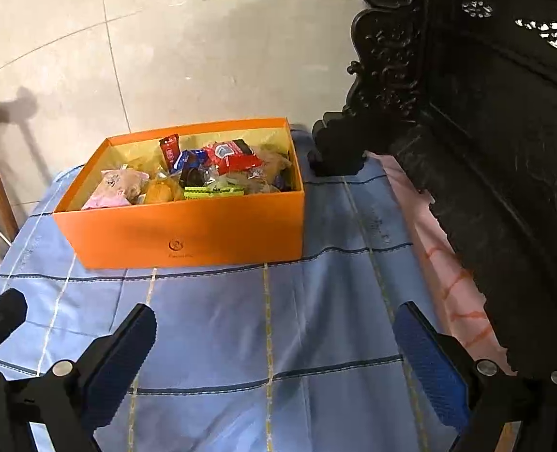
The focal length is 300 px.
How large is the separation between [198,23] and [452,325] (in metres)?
0.616

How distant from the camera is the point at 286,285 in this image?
379mm

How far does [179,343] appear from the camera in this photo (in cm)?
31.8

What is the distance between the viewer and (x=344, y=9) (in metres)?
0.417

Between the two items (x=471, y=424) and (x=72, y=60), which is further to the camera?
(x=72, y=60)

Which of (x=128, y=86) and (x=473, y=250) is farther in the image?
(x=128, y=86)

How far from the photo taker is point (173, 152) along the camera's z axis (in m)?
0.453

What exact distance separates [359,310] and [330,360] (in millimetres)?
76

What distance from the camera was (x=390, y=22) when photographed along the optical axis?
373mm

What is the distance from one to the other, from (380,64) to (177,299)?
1.567 feet

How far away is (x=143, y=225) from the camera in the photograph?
340mm

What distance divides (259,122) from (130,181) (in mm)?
236

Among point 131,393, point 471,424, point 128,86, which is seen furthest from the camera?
point 128,86

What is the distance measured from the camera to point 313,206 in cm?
49.3

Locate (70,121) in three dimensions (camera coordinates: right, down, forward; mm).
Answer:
(-466, -233, 519)

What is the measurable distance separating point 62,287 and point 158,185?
0.740ft

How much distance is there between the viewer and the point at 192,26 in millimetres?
427

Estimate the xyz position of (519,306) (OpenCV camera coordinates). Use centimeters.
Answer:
(26.2, 8.9, 23.7)

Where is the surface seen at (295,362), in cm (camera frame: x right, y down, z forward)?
(1.9, 15.0, 30.3)

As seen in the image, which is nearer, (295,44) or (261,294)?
(261,294)

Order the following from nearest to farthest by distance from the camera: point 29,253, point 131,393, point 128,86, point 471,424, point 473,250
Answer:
point 471,424, point 131,393, point 473,250, point 29,253, point 128,86

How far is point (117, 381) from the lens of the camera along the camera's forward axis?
7.4cm

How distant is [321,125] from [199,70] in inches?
9.84
